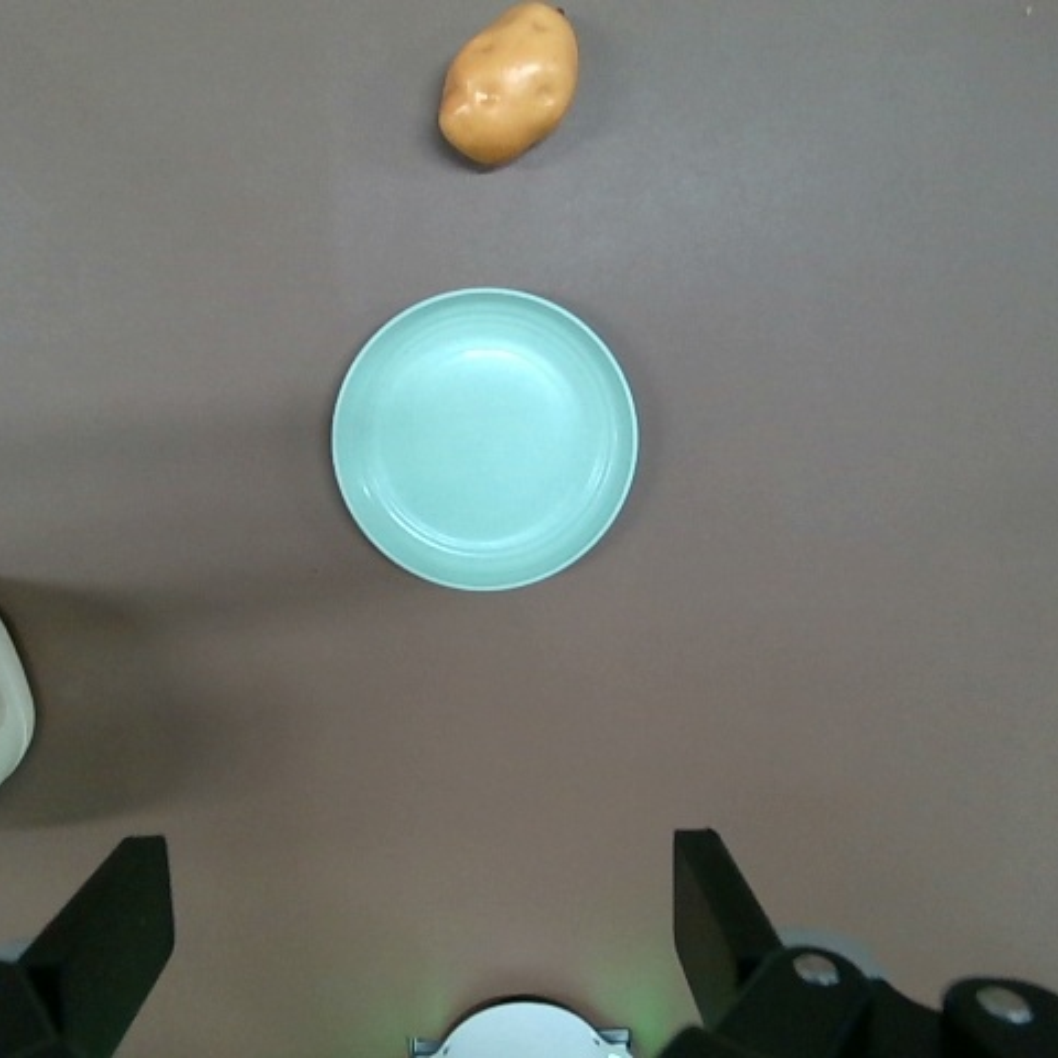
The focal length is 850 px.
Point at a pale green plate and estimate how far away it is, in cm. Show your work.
Position in the image: (486, 408)
Edges: (333, 439), (635, 439)
Apparent span = 635 - 333 = 302 px
Real span ~ 19.7 cm
Distance from the camera = focal length * real span / apparent span = 850 * 19.7 / 302 = 55.4 cm
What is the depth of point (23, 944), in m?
0.672
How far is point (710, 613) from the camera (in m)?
0.610
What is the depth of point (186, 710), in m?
0.622
